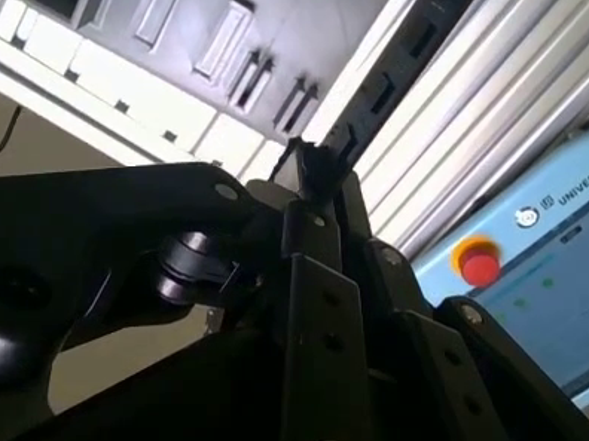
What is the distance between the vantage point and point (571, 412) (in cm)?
9.7

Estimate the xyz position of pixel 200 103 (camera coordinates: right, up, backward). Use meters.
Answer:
(-0.067, 0.084, -0.419)

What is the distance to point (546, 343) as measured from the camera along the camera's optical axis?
0.49 metres

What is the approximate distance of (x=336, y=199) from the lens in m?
0.14

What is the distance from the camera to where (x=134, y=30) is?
0.38 meters

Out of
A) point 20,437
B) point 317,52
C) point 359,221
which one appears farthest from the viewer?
point 317,52

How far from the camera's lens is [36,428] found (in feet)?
0.21

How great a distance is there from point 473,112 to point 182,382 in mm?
388

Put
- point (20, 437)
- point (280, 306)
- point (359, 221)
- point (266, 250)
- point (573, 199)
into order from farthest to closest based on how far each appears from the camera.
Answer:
point (573, 199)
point (359, 221)
point (266, 250)
point (280, 306)
point (20, 437)

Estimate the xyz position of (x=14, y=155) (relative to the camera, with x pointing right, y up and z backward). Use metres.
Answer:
(-0.623, 0.145, -1.306)

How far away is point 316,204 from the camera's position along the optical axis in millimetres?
131

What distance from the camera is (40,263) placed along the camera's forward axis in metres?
0.08

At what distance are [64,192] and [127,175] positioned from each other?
0.01 meters

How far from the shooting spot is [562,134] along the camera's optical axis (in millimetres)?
432

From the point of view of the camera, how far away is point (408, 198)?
45.8cm

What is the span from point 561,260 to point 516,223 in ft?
0.18

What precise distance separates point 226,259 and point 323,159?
5.4 cm

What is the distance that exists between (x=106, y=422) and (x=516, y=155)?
0.42 meters

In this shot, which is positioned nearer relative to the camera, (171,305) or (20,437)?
(20,437)

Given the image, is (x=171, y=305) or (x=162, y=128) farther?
(x=162, y=128)

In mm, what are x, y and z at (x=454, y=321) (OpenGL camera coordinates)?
(30, -19, -111)

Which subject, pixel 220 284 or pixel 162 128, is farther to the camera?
pixel 162 128
